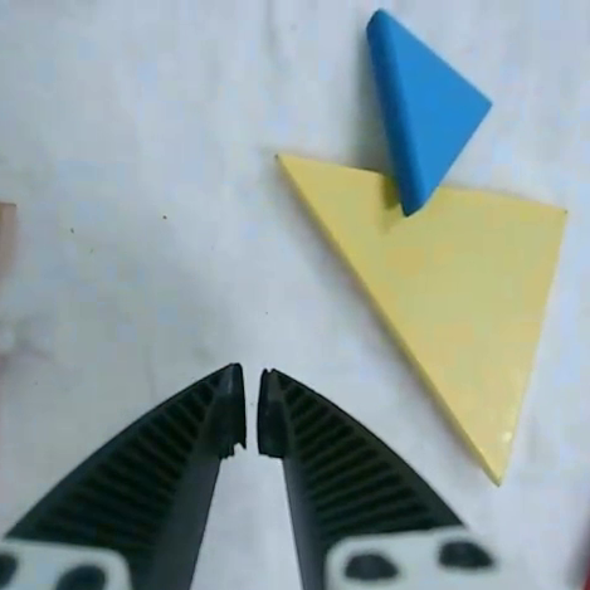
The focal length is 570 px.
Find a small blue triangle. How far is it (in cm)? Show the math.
Position in the image: (424, 107)
Opposite edges: (382, 115), (483, 93)
Apparent size = √((483 − 382)² + (115 − 93)²) = 103 px
Real size ≈ 2.5 cm
Depth = focal length × real size ÷ apparent size = 570 × 2.5 ÷ 103 = 13.8 cm
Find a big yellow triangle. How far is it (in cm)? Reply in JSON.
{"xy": [447, 296], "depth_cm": 14.1}
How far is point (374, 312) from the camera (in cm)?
14.8
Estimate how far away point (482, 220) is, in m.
0.141
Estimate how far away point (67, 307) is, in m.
0.144
